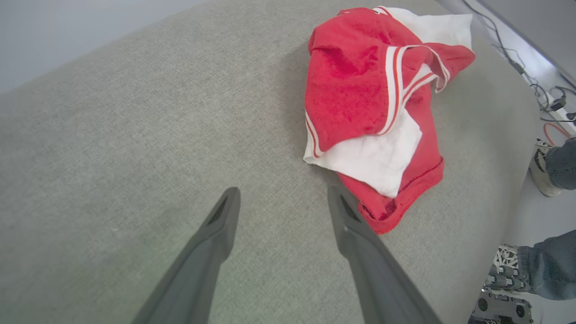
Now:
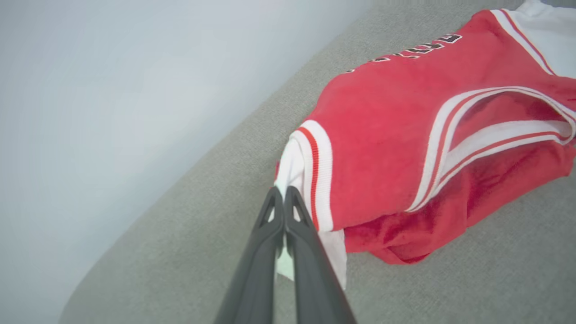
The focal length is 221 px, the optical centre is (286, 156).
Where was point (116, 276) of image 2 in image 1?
out of view
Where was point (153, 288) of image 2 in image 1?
out of view
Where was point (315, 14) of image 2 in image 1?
out of view
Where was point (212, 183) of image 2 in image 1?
out of view
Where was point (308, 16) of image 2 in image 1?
out of view
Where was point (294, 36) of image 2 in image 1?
out of view
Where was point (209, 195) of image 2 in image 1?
out of view
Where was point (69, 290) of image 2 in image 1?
out of view
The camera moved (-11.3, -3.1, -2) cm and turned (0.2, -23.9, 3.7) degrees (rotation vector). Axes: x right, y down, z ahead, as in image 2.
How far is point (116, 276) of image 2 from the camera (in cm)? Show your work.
In image 1: out of view, so can't triangulate
Depth by eye: about 28.5 cm
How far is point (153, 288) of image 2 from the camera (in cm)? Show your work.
In image 1: out of view, so can't triangulate
Depth by eye: about 26.2 cm
